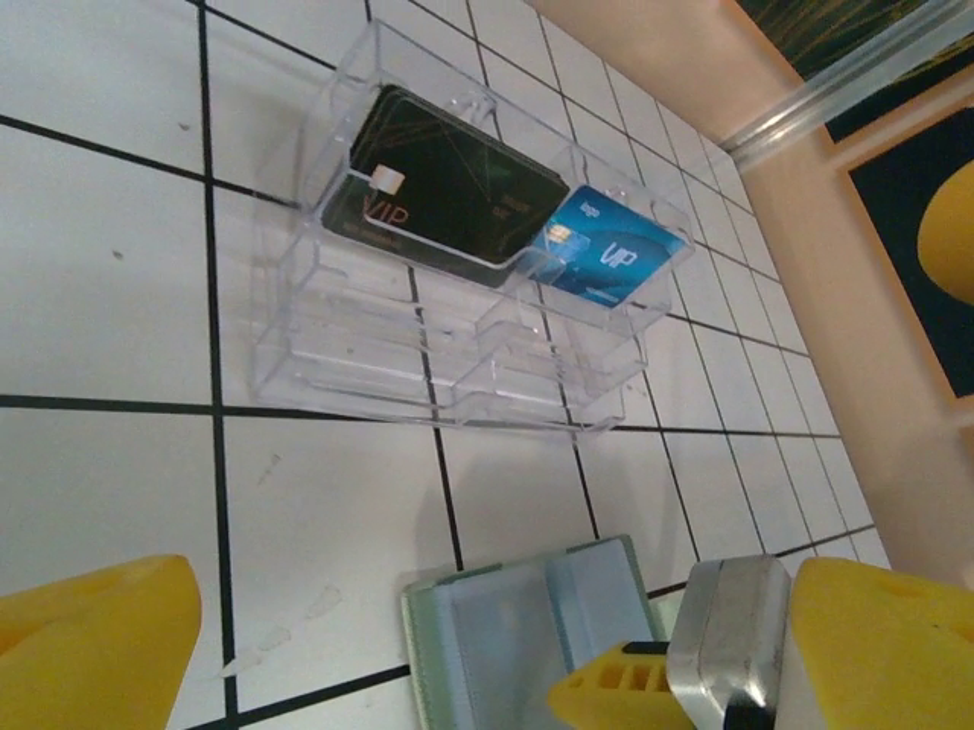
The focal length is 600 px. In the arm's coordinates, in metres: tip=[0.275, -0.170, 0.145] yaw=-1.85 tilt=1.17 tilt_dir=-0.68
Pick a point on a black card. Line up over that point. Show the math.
Black card: pixel (442, 190)
Going straight down, the gripper lands at: (186, 655)
Offset right in the image ≈ 0.027 m
Offset up in the image ≈ 0.155 m
Image right, in the arm's axes = (cos(yaw), sin(yaw)) = (cos(-1.85), sin(-1.85)) = (-0.276, -0.961)
Image up, in the arm's axes = (-sin(yaw), cos(yaw)) = (0.961, -0.276)
Move = offset right * image right + offset up * image up = 0.027 * (-0.276, -0.961) + 0.155 * (0.961, -0.276) = (0.142, -0.069) m
Goal = tip + move = (0.275, -0.170) + (0.142, -0.069) = (0.417, -0.239) m
Length of the move = sqrt(0.142^2 + (-0.069)^2) = 0.158 m
Lined up already (within 0.02 m)? 0.158 >= 0.02, so no
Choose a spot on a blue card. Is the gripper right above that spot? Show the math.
Blue card: pixel (615, 259)
Going straight down, the gripper lands at: (186, 655)
Offset right in the image ≈ 0.134 m
Offset up in the image ≈ 0.184 m
Image right, in the arm's axes = (cos(yaw), sin(yaw)) = (cos(-1.85), sin(-1.85)) = (-0.276, -0.961)
Image up, in the arm's axes = (-sin(yaw), cos(yaw)) = (0.961, -0.276)
Move = offset right * image right + offset up * image up = 0.134 * (-0.276, -0.961) + 0.184 * (0.961, -0.276) = (0.140, -0.180) m
Goal = tip + move = (0.275, -0.170) + (0.140, -0.180) = (0.415, -0.350) m
Length of the move = sqrt(0.140^2 + (-0.180)^2) = 0.228 m
Lined up (within 0.02 m)? 0.228 >= 0.02, so no
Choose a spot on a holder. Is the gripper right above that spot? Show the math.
Holder: pixel (518, 624)
Going straight down, the gripper lands at: (186, 655)
Offset right in the image ≈ 0.129 m
Offset up in the image ≈ 0.020 m
Image right, in the arm's axes = (cos(yaw), sin(yaw)) = (cos(-1.85), sin(-1.85)) = (-0.276, -0.961)
Image up, in the arm's axes = (-sin(yaw), cos(yaw)) = (0.961, -0.276)
Move = offset right * image right + offset up * image up = 0.129 * (-0.276, -0.961) + 0.020 * (0.961, -0.276) = (-0.016, -0.129) m
Goal = tip + move = (0.275, -0.170) + (-0.016, -0.129) = (0.259, -0.299) m
Length of the move = sqrt((-0.016)^2 + (-0.129)^2) = 0.130 m
Lined up (within 0.02 m)? 0.130 >= 0.02, so no
